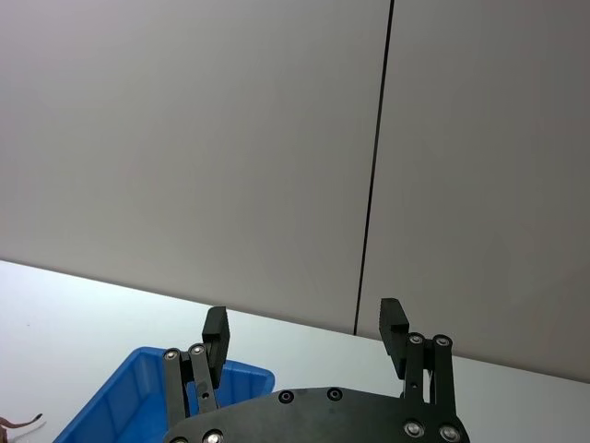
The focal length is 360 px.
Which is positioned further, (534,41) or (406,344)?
(534,41)

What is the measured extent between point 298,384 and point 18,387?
371 millimetres

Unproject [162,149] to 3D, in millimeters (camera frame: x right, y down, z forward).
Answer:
(-197, -109, 547)

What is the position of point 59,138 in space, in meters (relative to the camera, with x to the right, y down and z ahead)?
(-0.385, -0.137, 0.591)

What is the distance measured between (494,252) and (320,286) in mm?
246

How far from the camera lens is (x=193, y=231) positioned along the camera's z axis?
590 millimetres

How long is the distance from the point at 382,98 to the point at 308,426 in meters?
0.40

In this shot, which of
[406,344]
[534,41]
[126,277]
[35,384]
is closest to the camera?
[406,344]

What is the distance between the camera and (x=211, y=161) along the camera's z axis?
531mm

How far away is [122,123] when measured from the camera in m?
0.55

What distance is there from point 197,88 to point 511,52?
37.7cm

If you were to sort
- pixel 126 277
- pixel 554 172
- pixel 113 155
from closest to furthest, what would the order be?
pixel 554 172 < pixel 113 155 < pixel 126 277

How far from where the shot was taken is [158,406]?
43.6 centimetres

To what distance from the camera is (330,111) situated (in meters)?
0.46

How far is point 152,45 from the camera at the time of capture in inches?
19.18

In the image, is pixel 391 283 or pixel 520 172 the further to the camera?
pixel 391 283

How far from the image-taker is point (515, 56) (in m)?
0.38

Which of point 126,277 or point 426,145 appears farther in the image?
point 126,277

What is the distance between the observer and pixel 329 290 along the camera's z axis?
561 millimetres

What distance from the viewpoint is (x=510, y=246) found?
456 millimetres

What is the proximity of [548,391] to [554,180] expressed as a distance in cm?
27.9

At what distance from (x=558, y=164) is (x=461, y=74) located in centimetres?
14.9

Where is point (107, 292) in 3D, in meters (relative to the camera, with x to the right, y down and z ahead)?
(-0.333, 0.125, 0.646)
